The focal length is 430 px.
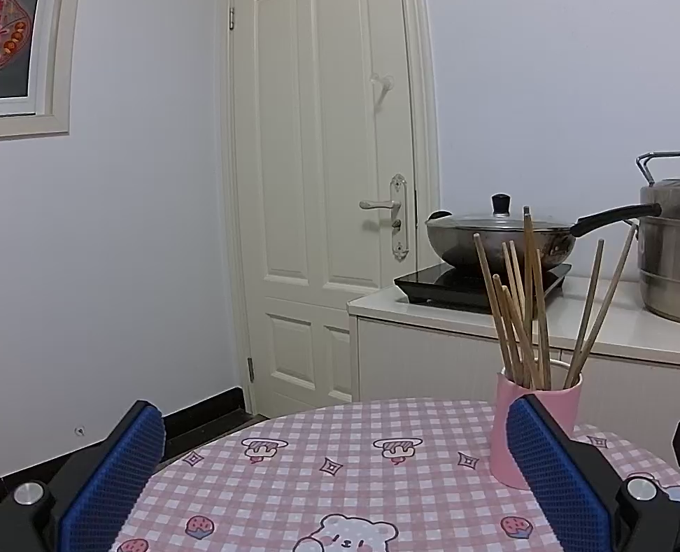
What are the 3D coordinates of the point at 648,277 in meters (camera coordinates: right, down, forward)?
(0.542, 0.001, 0.622)

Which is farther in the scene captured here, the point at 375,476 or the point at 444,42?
the point at 444,42

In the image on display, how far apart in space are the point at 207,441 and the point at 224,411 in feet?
0.740

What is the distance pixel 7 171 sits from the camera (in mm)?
1093

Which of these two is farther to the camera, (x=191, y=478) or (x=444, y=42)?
(x=444, y=42)

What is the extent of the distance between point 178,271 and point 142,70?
82.2 cm

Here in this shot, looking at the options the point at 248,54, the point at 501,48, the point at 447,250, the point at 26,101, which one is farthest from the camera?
the point at 248,54

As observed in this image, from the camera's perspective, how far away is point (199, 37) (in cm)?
157.4

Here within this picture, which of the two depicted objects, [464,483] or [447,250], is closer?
[464,483]

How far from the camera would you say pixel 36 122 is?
114.7cm

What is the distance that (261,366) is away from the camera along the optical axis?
1809mm

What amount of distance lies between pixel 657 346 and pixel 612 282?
26.4cm

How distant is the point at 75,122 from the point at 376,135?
1053mm

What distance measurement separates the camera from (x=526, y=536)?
0.932 ft

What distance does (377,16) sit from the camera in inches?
46.05

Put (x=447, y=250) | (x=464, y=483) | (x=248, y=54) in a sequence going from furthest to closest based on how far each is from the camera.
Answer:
1. (x=248, y=54)
2. (x=447, y=250)
3. (x=464, y=483)

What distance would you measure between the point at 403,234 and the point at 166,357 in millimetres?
1056

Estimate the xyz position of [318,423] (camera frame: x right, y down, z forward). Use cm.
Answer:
(-2.6, 17.9, 50.4)

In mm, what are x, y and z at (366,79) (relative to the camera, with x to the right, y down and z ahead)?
(82, -608, 1242)

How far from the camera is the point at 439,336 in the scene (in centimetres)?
69.0

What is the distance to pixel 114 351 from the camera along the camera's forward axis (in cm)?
145.0

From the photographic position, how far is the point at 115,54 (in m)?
1.322

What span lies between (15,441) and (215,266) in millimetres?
1095
